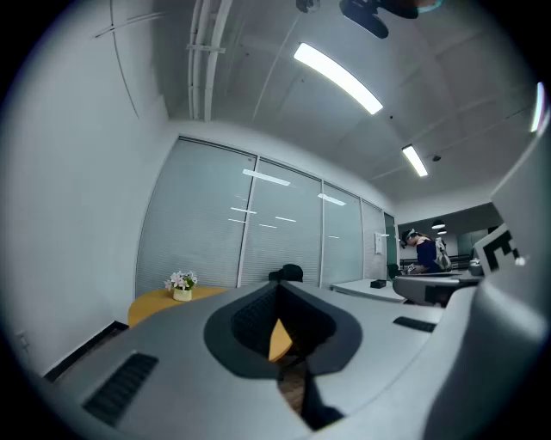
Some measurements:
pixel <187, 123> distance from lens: 1.2 metres
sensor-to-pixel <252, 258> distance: 1.3 metres
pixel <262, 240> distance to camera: 1.4 metres
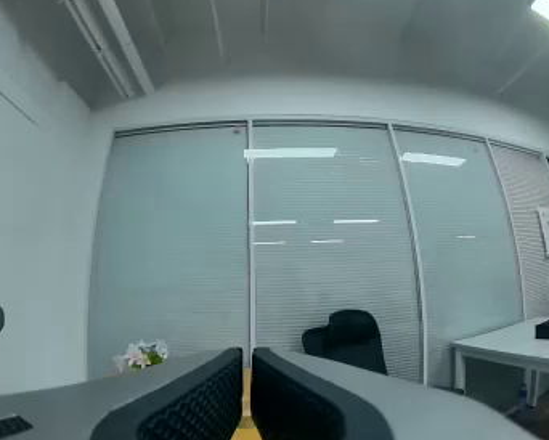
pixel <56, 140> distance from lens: 1.2 metres
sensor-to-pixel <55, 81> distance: 1.1 metres
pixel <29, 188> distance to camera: 0.9 metres
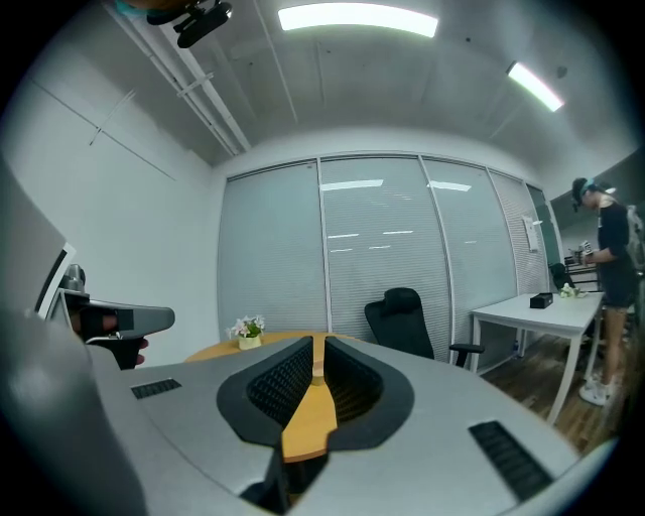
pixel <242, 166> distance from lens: 1.4 metres
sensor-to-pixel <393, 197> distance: 1.2 metres
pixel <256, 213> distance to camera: 1.3 metres
